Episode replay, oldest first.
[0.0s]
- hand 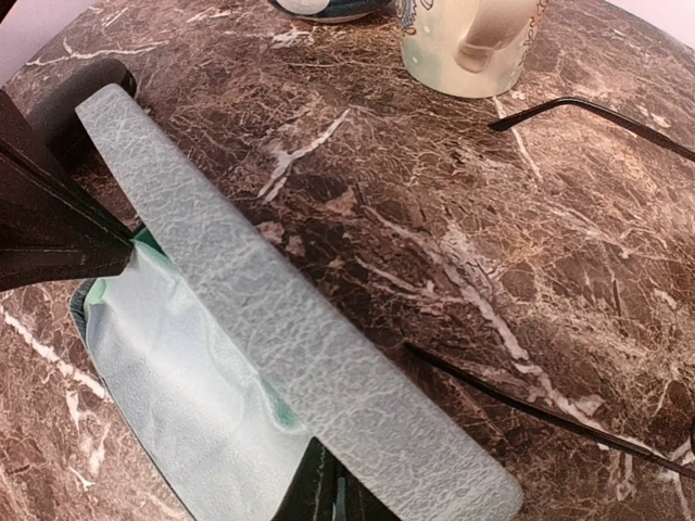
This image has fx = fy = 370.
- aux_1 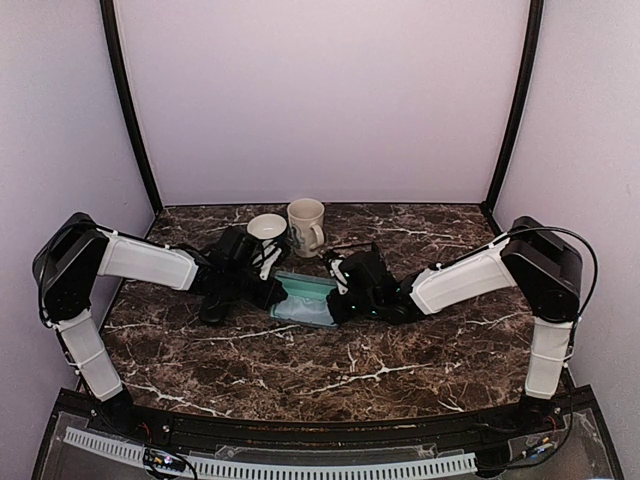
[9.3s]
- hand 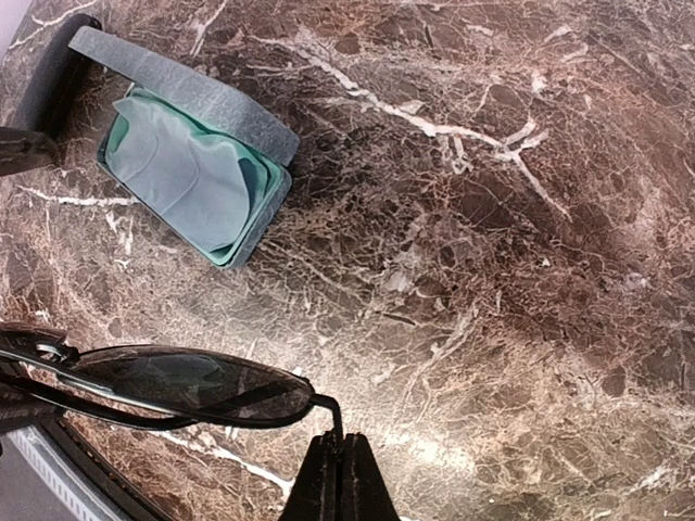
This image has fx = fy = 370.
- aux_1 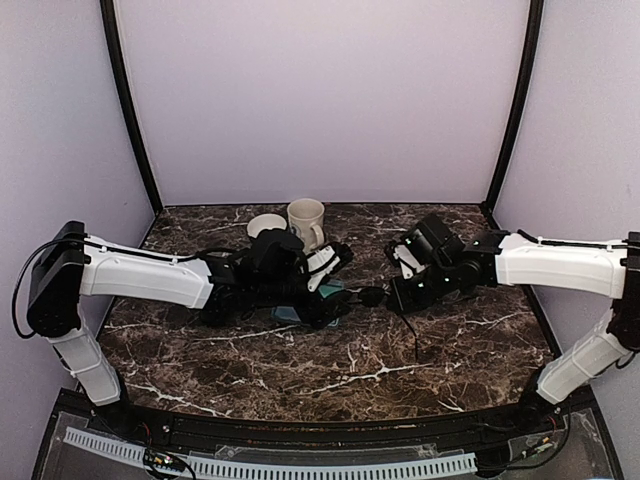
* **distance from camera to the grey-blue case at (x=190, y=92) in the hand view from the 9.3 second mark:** 13.3 centimetres
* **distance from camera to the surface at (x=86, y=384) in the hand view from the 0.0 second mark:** 14.5 centimetres
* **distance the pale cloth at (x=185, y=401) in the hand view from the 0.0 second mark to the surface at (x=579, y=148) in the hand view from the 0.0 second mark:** 22.5 centimetres
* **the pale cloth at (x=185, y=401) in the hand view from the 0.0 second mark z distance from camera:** 12.9 centimetres
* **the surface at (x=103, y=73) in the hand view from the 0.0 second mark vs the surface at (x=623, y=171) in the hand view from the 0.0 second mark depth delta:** 4.1 centimetres
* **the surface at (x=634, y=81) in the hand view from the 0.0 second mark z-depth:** 18.5 centimetres
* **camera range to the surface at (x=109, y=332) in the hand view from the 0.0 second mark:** 14.3 centimetres
